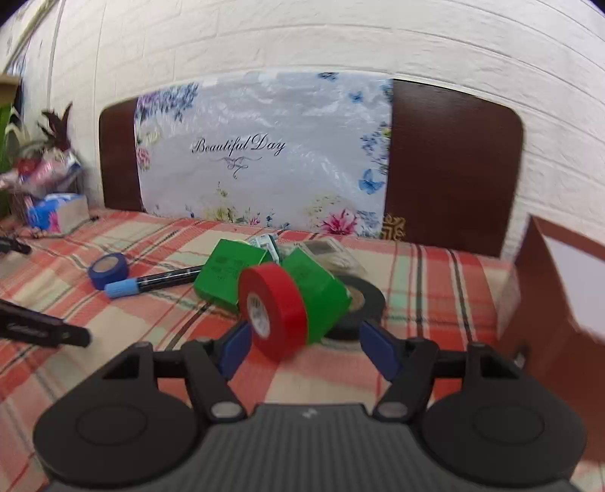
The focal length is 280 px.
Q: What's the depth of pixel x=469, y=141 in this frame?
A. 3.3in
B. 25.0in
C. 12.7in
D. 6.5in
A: C
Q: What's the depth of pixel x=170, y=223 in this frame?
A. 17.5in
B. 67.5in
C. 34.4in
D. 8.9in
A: A
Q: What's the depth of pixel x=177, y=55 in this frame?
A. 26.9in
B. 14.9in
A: B
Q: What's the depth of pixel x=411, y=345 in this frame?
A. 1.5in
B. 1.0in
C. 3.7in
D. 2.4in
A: C
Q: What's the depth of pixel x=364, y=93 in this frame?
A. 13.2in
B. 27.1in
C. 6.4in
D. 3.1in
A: A
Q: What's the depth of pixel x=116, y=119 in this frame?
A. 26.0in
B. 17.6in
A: B
